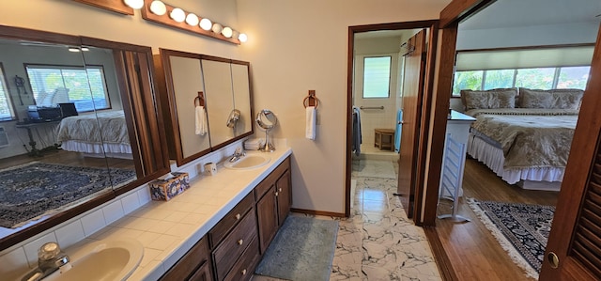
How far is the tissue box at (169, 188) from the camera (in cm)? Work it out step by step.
Edges: (150, 194), (189, 176)
Real span ≈ 25.7 cm
Apparent span = √((189 - 150)² + (194 - 176)²) = 43 px
Focal length ≈ 240 px
Depth = focal length · real span / apparent span = 240 · 25.7 / 43 = 143.4 cm
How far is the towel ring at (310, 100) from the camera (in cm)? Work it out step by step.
Edges: (311, 89), (310, 106)
Real span ≈ 17.0 cm
Apparent span = √((311 - 310)² + (106 - 89)²) = 17 px
Depth = focal length · real span / apparent span = 240 · 17.0 / 17 = 240.0 cm
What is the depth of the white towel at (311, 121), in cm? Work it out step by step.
Edges: (310, 106), (310, 140)
Real span ≈ 33.5 cm
Apparent span = 140 - 106 = 34 px
Depth = focal length · real span / apparent span = 240 · 33.5 / 34 = 236.5 cm
